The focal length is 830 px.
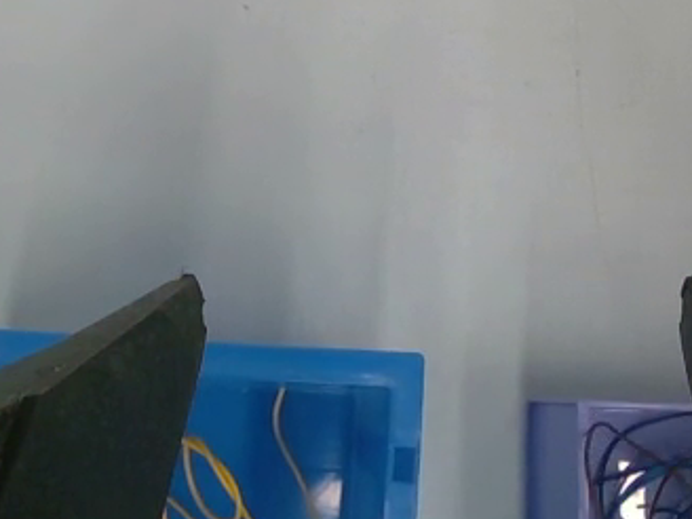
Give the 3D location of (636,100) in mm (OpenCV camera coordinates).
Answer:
(154, -84, 418)

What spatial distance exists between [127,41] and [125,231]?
0.304 ft

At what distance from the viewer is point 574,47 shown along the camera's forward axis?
42.0 cm

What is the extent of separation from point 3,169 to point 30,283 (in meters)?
0.05

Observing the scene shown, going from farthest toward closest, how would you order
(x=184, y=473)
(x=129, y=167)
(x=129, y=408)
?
1. (x=129, y=167)
2. (x=184, y=473)
3. (x=129, y=408)

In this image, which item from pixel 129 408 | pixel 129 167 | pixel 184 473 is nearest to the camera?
pixel 129 408

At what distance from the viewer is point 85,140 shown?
1.294 feet

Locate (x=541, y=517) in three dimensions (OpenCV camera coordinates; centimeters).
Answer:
(8.7, 11.5, 36.6)

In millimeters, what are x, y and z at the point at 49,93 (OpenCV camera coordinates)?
(-137, -78, 396)

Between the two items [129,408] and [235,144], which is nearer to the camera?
[129,408]

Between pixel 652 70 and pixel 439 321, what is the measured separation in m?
0.18

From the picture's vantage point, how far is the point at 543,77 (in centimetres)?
41.6

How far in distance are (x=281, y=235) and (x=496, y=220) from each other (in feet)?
0.34

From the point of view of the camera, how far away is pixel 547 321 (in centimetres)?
39.7

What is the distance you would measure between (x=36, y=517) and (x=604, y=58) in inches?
15.36

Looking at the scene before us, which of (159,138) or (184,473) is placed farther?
(159,138)

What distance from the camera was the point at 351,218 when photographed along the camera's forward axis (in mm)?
398

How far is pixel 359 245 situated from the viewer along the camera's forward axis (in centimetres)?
39.6

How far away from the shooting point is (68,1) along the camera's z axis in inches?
15.91

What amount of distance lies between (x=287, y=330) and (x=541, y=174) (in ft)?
0.48

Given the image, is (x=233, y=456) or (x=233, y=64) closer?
(x=233, y=456)

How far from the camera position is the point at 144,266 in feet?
1.27

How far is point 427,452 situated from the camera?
38.4 centimetres
